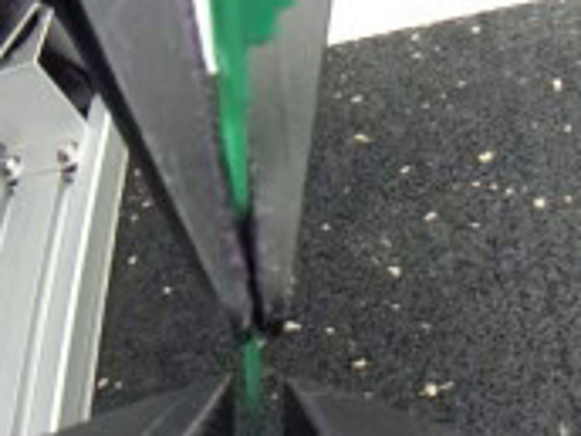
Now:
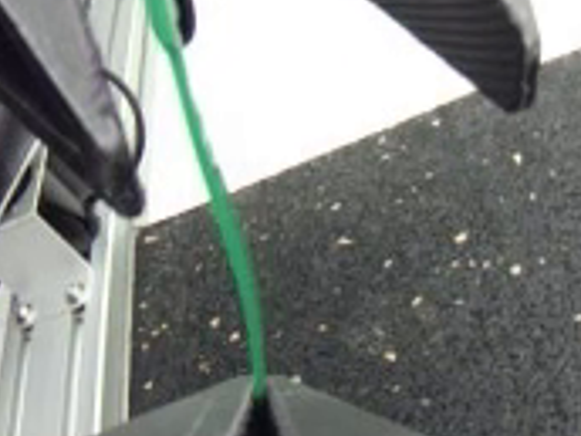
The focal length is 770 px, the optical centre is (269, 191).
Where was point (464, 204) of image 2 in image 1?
[494, 121]
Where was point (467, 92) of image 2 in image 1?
[512, 7]
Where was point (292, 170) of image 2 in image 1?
hidden
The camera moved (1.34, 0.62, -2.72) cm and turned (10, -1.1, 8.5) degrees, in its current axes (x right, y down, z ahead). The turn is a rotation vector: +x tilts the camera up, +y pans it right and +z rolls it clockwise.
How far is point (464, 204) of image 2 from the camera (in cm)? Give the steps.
Match in image 1: (494, 121)
Lens distortion: too large to triangulate
Estimated depth ≈ 37.9 cm
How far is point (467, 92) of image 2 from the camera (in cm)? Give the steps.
Match in image 1: (512, 7)
Lens distortion: too large to triangulate
Estimated depth ≈ 43.8 cm
